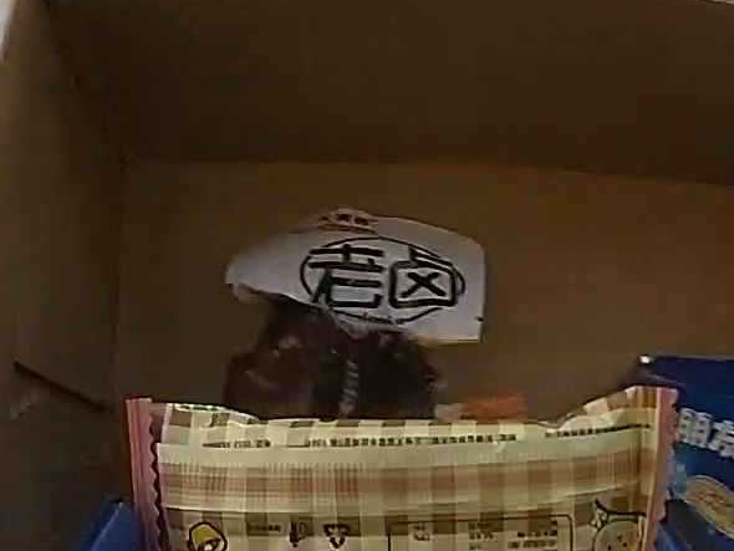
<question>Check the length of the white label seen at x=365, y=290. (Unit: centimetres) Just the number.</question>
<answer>6.6</answer>
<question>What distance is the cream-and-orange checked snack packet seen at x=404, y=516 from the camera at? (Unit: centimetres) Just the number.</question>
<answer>11.2</answer>
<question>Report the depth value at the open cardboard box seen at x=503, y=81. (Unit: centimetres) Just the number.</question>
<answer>19.2</answer>
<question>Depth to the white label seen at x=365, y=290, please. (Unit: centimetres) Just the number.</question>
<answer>20.5</answer>
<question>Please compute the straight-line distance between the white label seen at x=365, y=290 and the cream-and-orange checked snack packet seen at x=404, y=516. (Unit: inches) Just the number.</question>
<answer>3.9</answer>
